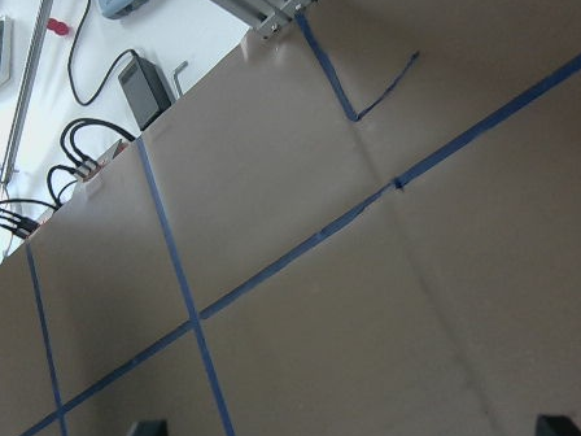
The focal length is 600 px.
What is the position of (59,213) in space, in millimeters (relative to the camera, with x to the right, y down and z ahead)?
(-296, -6, 778)

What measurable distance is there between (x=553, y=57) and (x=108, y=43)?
67.1cm

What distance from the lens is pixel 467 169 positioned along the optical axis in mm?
464

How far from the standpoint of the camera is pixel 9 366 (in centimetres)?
79.0

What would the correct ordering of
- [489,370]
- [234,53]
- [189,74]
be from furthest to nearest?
[189,74]
[234,53]
[489,370]

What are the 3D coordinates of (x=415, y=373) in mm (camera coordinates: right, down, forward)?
(96, 119, 464)

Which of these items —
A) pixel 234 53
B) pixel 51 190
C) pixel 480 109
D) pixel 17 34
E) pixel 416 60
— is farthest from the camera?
pixel 17 34

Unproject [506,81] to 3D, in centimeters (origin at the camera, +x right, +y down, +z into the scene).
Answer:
(16.5, -10.5, 45.7)

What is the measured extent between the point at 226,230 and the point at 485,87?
0.918 feet

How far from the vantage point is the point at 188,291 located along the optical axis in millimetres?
621

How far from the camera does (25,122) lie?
38.89 inches

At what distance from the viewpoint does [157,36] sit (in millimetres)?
835

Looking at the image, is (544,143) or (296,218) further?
(296,218)

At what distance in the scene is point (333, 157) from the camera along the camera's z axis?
0.540m

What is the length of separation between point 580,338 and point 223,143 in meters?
0.379

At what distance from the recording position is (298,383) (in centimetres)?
52.5

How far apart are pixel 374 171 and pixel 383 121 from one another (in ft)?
0.146

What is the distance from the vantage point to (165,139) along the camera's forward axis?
678 millimetres

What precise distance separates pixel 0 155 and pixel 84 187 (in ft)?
1.217

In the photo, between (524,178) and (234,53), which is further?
(234,53)

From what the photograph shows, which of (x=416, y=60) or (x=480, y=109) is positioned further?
(x=416, y=60)

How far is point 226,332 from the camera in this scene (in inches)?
22.92

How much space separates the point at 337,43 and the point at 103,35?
1.624 feet
